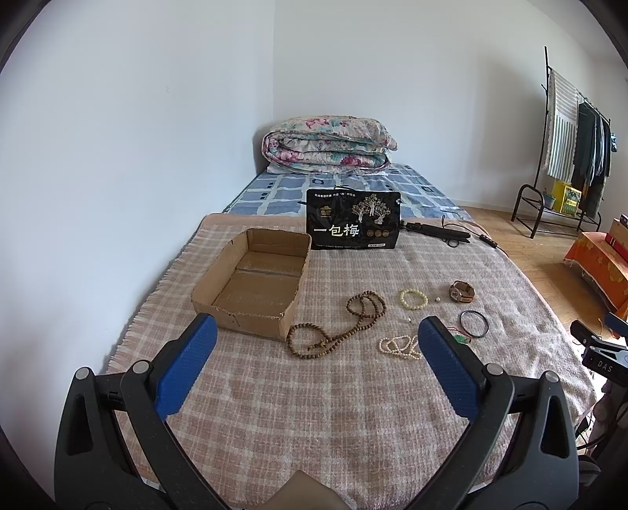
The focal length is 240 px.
Operator: Estimate the actual length of the black snack bag. Answer in centimeters.
Robot: approximately 23.3 cm
Operator: would the black snack bag be more than 6.5 cm across
(Y/N)
Robot: Y
Operator: Tell me which of the cardboard box seen at (249, 289) and the black snack bag sits nearer to the lens.
Robot: the cardboard box
